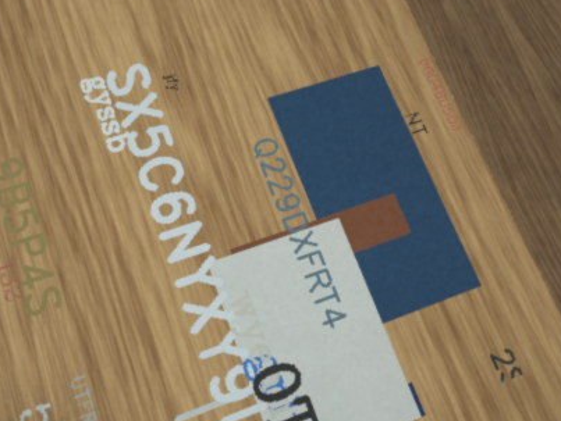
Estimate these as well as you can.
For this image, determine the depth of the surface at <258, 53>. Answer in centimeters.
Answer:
41.2
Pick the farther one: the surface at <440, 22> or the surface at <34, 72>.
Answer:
surface at <440, 22>
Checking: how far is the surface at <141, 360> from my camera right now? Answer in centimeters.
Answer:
35.2
